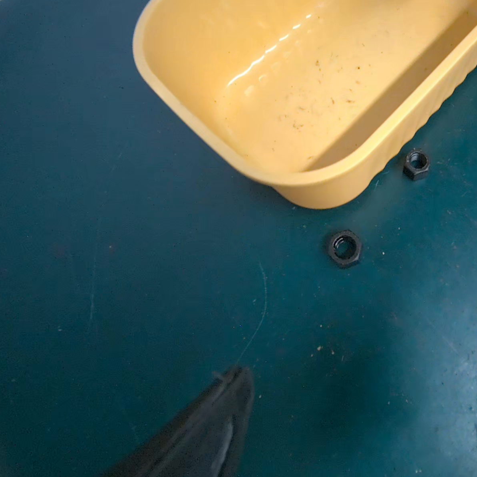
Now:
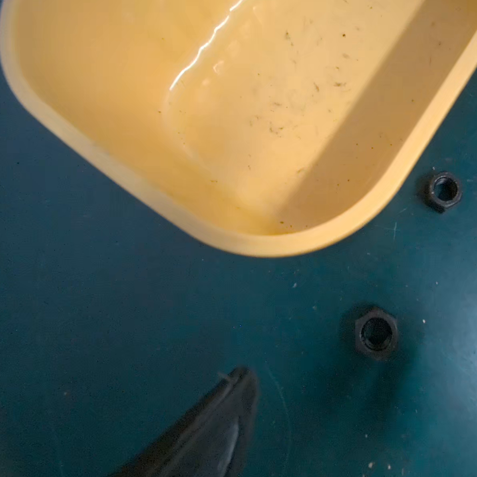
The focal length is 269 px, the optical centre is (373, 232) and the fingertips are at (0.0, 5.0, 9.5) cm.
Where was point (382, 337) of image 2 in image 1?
[348, 250]
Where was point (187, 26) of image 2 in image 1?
[244, 46]
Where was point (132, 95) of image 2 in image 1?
[200, 82]
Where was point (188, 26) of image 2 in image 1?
[245, 47]
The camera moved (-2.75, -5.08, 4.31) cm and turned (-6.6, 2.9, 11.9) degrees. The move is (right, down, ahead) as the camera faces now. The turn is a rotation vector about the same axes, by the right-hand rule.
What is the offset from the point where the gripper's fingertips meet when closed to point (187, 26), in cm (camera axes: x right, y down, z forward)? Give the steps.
In image 1: (244, 46)
Lens distortion: small, but non-square pixels can throw off triangulation
Depth: about 15.3 cm
Right of the camera: about -10.6 cm
Down from the camera: about -11.0 cm
Offset = (right, down, depth) - fingertips = (-10.6, -11.0, 15.3) - (0.0, 5.0, 9.5) = (-10.6, -16.0, 5.8) cm
Would the fingertips close on that exact spot? no
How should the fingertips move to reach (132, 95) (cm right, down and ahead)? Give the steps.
In image 1: (200, 82)
Lens distortion: small, but non-square pixels can throw off triangulation
Depth: about 14.2 cm
Right of the camera: about -12.8 cm
Down from the camera: about -6.8 cm
Offset = (right, down, depth) - fingertips = (-12.8, -6.8, 14.2) - (0.0, 5.0, 9.5) = (-12.8, -11.8, 4.7) cm
Would the fingertips close on that exact spot? no
